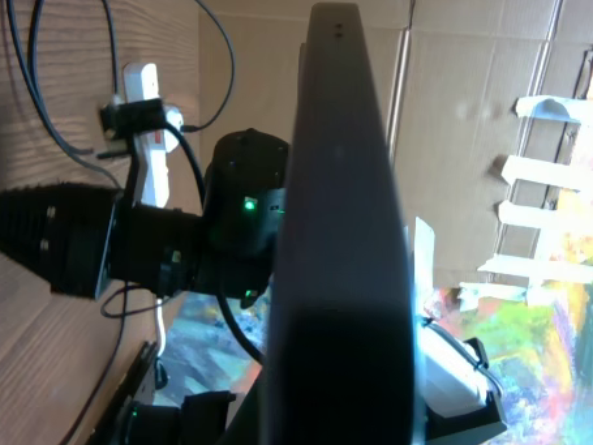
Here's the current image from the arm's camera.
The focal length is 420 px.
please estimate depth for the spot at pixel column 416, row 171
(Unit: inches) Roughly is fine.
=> 40 in
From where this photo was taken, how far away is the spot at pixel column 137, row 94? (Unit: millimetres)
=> 534 mm
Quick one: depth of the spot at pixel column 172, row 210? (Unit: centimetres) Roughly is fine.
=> 30 cm
